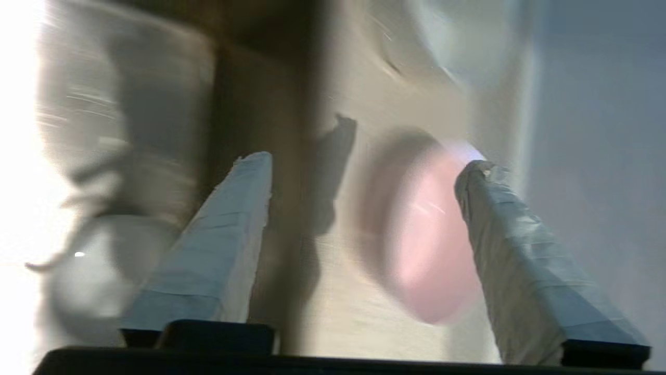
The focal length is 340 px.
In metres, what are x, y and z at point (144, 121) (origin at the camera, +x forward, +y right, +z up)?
(0.341, -0.195, 0.069)

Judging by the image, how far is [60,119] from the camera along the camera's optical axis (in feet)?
1.00

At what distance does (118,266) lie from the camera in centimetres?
32.2

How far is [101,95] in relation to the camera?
12.64 inches

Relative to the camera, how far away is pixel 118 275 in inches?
12.65

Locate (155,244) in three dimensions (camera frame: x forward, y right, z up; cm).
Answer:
(34.3, -18.5, -5.7)

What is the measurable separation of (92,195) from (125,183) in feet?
0.10

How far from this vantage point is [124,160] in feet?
1.09

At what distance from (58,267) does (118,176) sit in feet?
0.32

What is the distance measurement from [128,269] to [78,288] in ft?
0.14

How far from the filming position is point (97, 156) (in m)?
0.32

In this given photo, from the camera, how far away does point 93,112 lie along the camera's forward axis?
318mm

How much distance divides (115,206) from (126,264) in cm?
5.8

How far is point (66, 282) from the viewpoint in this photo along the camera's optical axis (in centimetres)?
30.4
